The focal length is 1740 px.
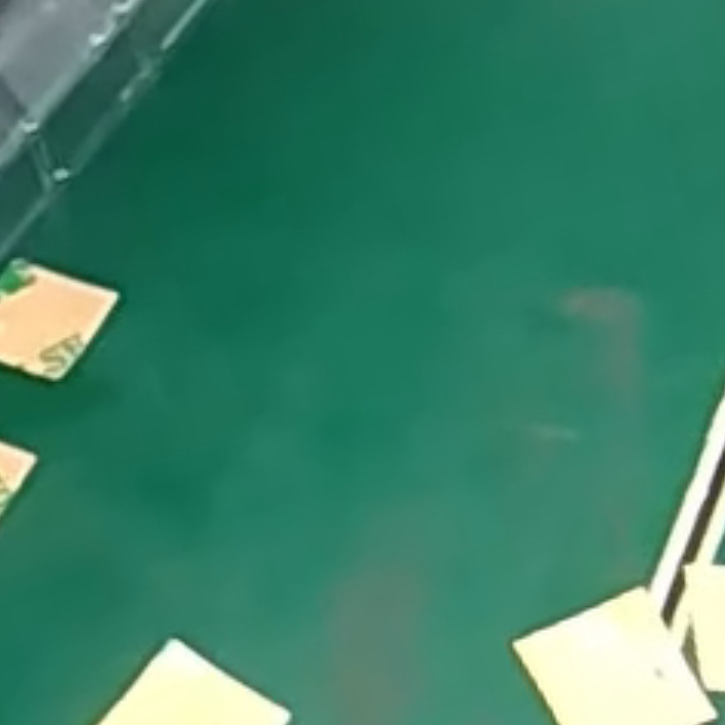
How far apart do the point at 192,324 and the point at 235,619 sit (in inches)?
1.64

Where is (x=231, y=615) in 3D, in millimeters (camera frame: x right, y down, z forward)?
(-14, 27, 187)

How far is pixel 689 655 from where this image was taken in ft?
0.620

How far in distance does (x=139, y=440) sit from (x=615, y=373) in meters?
0.058

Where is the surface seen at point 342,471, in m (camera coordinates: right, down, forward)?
(-0.002, 0.012, 0.199)

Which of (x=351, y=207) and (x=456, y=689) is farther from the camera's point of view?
(x=351, y=207)

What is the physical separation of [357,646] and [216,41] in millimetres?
101

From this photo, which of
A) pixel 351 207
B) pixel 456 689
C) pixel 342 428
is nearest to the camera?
pixel 456 689

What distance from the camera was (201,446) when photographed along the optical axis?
0.200 m

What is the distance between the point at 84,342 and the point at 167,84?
0.158 ft

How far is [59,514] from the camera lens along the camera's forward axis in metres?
0.195

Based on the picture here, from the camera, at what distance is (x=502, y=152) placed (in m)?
0.240

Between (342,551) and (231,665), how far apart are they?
0.060 ft

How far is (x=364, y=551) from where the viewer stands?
19.3 centimetres

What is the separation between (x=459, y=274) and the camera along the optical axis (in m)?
0.222

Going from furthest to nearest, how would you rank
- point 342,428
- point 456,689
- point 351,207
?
point 351,207, point 342,428, point 456,689

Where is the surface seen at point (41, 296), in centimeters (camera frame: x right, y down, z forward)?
(-4.0, -0.8, 21.5)

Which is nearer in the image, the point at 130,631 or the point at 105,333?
the point at 130,631

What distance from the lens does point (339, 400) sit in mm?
206

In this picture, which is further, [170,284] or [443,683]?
[170,284]

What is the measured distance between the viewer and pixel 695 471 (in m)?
0.204

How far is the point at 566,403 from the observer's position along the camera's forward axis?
0.208 m

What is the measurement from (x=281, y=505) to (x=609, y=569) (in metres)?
0.036
